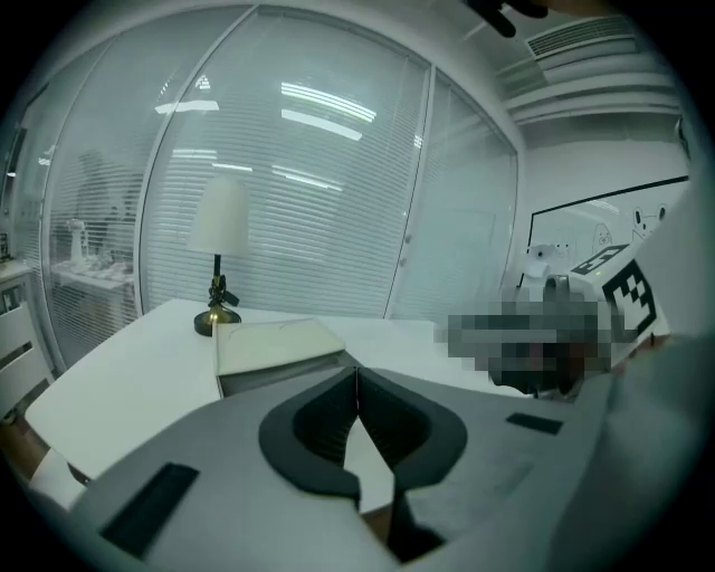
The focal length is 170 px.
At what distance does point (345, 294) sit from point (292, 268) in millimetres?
235

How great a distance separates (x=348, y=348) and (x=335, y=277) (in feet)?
0.950

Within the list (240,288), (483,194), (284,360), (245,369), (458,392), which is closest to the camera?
(458,392)

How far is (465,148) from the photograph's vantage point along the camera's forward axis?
731 mm

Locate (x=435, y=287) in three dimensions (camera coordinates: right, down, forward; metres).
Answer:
(0.405, 0.011, 0.842)

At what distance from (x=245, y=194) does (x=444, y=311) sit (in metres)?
1.028

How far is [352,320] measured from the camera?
694mm

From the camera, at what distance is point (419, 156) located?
654 millimetres

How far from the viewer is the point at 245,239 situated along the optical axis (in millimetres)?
369

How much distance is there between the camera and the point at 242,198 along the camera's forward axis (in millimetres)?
333

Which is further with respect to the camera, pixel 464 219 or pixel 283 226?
pixel 464 219

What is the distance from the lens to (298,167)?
0.513 meters

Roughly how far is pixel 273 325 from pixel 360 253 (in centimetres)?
44.0

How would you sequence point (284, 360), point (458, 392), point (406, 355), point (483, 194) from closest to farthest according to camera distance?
point (458, 392) → point (284, 360) → point (406, 355) → point (483, 194)

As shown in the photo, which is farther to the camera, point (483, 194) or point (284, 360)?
point (483, 194)

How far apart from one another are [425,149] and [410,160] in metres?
0.120

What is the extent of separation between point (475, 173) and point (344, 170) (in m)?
0.832

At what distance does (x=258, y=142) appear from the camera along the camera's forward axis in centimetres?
43.7

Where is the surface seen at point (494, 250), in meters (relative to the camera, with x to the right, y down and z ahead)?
(0.959, -0.245, 0.988)

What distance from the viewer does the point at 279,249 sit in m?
0.565

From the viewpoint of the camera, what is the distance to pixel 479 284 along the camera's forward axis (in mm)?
987

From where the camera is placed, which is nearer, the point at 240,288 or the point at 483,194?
the point at 240,288

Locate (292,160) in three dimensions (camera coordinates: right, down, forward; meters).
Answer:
(-0.234, -0.447, 0.498)
